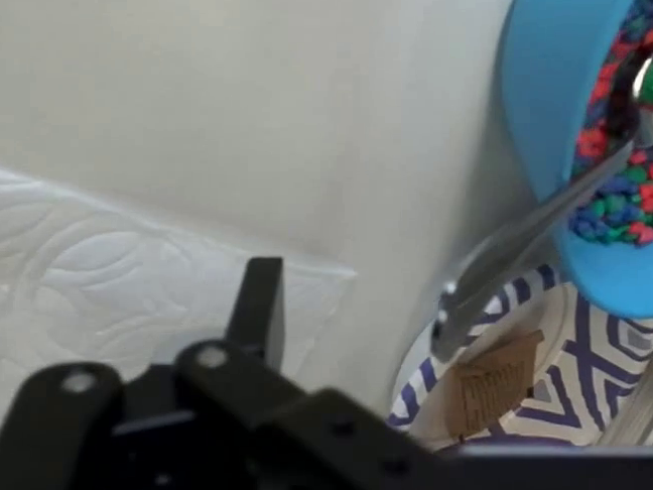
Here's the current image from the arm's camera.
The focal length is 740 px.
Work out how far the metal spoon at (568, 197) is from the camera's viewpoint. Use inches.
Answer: 8.2in
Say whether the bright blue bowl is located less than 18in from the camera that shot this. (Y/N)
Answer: Y
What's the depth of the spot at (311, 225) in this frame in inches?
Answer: 9.8in
